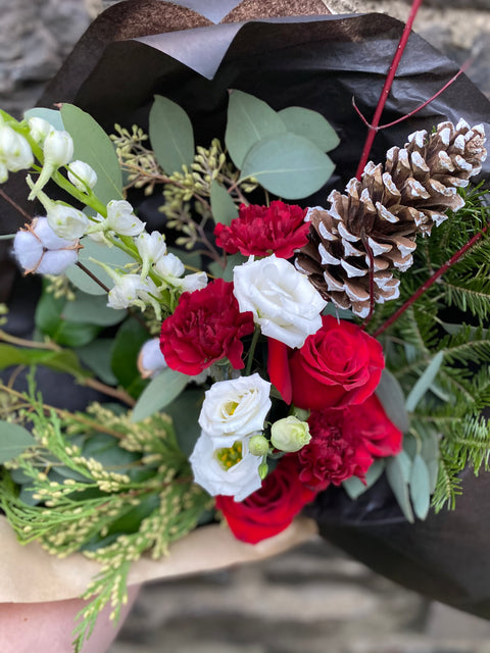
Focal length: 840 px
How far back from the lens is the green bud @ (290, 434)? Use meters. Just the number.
0.481
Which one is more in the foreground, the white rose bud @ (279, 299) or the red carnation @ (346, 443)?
white rose bud
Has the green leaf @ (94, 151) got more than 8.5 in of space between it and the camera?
Yep.
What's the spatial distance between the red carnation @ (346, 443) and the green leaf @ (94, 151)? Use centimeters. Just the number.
25.0
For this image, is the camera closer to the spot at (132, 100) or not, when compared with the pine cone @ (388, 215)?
Nope.
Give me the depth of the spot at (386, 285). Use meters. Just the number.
0.516
